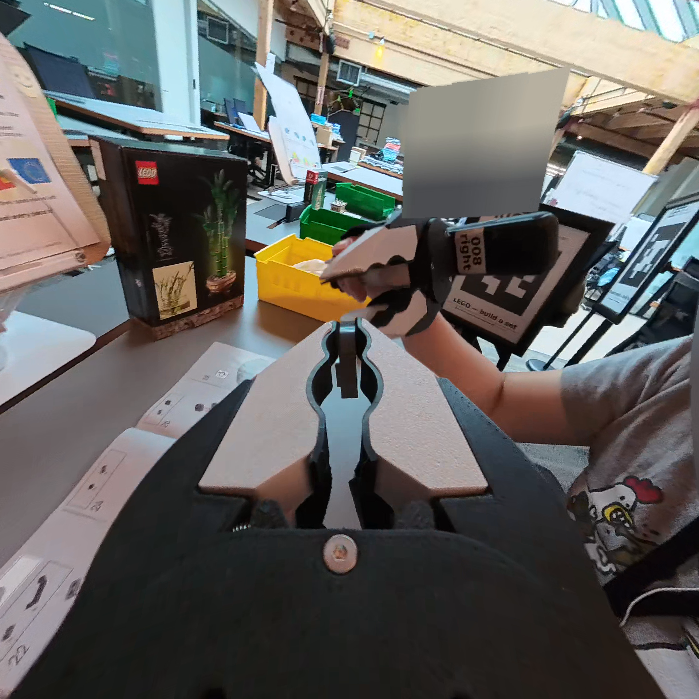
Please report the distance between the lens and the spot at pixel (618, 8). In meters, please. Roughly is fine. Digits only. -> 4.50
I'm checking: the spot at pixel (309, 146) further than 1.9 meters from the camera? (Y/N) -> N
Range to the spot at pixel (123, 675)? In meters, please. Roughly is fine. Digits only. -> 0.04
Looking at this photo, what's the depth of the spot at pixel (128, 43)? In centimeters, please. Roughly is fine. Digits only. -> 412
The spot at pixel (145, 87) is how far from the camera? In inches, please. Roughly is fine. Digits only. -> 179
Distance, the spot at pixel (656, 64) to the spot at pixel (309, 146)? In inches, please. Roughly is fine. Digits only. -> 254
